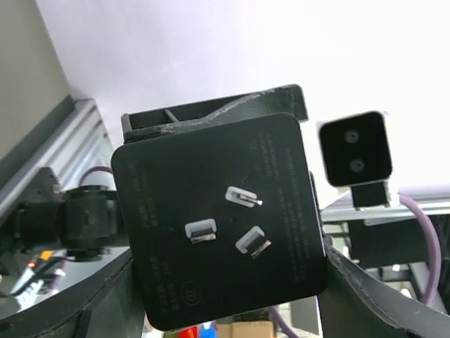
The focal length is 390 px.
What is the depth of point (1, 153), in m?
0.477
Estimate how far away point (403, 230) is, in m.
0.921
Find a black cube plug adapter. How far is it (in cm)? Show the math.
Position in the image: (221, 213)
Edge pixels: (131, 241), (314, 200)
Size in the image = √((314 − 131)² + (241 − 200)²) = 188 px
Actual size ≈ 5.9 cm
Depth = focal length × actual size / size in the image = 390 × 5.9 / 188 = 12.2 cm
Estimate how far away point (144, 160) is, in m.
0.119
